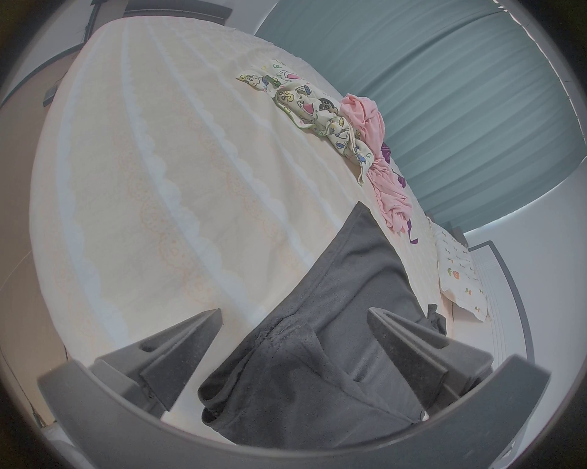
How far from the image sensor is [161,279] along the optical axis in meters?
0.081

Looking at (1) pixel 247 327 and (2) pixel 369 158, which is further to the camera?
(2) pixel 369 158

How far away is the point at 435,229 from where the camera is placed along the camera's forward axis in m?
0.879

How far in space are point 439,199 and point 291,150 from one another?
5.446ft

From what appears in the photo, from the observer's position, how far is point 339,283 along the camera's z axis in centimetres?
16.2

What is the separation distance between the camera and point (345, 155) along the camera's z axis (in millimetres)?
321

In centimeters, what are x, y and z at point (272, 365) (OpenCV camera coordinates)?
(-1.5, 9.3, 9.3)

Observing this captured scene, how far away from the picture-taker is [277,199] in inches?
6.43

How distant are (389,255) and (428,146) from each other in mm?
1462

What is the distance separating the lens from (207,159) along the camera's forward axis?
0.428ft

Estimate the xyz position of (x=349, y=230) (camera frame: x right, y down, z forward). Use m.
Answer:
(0.078, -0.005, 0.215)

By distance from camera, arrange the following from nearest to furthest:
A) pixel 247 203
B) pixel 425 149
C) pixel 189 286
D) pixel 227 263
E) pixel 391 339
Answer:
pixel 391 339 < pixel 189 286 < pixel 227 263 < pixel 247 203 < pixel 425 149

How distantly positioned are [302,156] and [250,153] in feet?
0.294

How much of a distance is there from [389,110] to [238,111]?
1516mm

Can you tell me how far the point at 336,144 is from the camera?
302mm

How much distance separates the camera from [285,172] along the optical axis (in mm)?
186

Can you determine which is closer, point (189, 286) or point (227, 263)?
point (189, 286)

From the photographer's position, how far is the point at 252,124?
18.5cm

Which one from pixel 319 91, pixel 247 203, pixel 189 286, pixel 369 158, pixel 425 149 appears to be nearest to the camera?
pixel 189 286

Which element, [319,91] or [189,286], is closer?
[189,286]

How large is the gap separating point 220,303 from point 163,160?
125 millimetres

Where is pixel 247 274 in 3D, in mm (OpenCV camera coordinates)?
(-36, 31, 119)

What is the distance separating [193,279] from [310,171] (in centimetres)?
19.7
